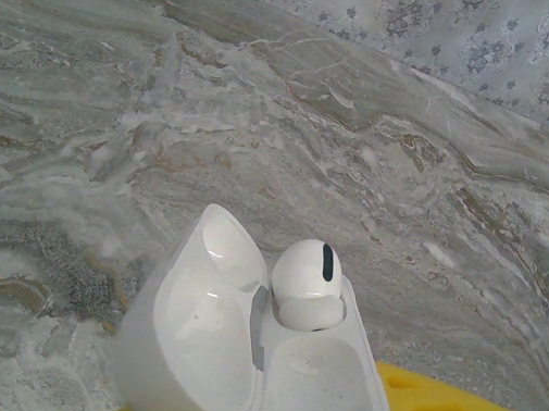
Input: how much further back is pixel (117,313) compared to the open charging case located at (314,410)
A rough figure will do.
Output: Approximately 19 cm.
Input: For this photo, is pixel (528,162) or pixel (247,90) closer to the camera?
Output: Pixel (247,90).
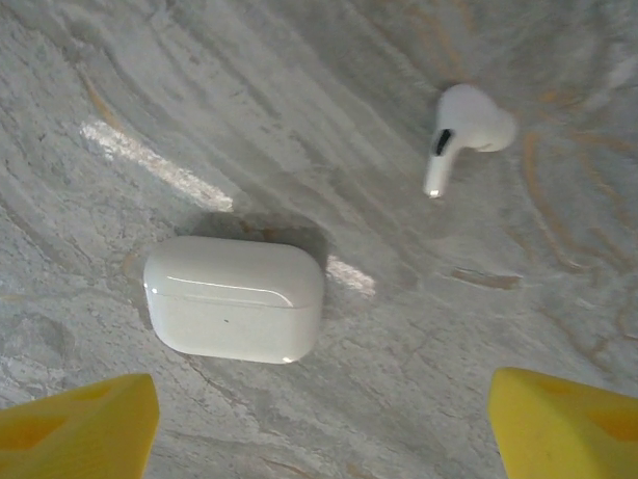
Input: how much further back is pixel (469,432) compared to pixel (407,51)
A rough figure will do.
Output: Approximately 6 cm.
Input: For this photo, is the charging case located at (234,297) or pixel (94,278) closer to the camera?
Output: The charging case located at (234,297).
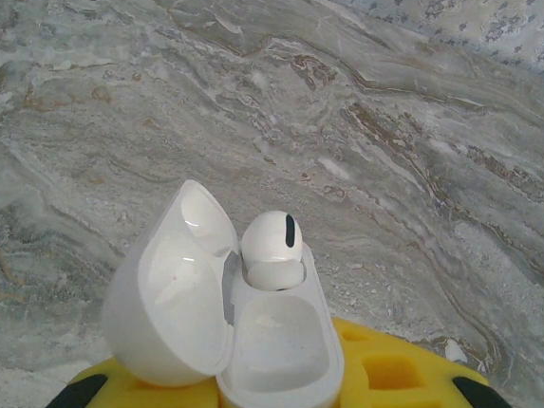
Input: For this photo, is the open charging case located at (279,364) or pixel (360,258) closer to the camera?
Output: The open charging case located at (279,364).
